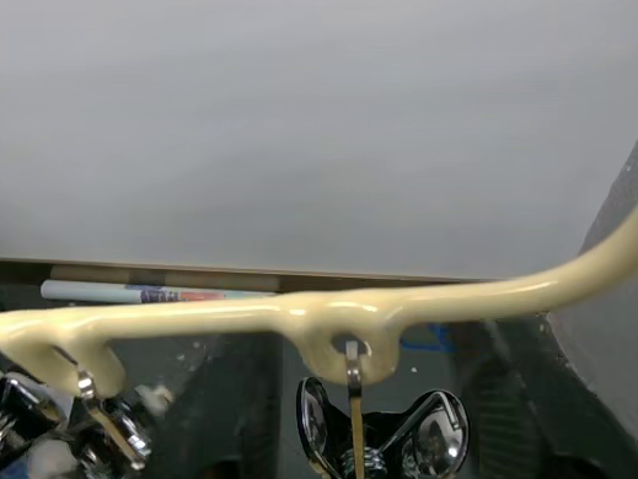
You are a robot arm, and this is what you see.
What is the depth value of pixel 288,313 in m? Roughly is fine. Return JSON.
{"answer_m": 0.08}
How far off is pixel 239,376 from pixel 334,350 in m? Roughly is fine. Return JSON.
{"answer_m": 0.02}
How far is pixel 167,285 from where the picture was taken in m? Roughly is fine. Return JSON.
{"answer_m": 1.12}
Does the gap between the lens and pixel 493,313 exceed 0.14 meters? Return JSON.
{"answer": false}
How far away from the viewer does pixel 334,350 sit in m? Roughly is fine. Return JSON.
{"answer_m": 0.09}
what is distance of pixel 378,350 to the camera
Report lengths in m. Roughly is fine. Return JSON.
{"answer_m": 0.08}
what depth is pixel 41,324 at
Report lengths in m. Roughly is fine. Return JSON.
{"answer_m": 0.08}
